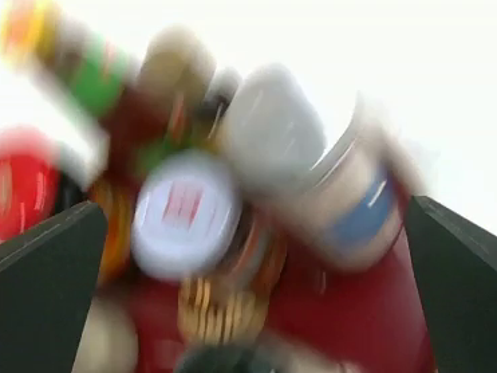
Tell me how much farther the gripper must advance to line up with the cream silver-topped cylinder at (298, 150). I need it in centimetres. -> 6.9
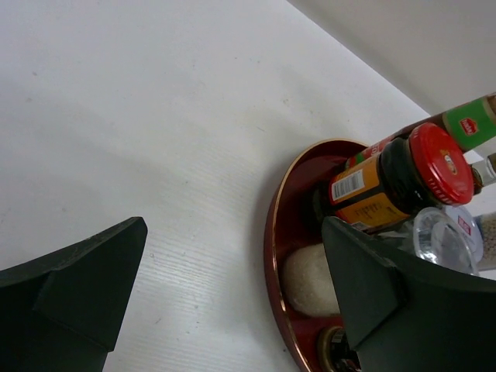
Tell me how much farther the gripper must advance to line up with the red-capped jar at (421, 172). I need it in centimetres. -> 5.9
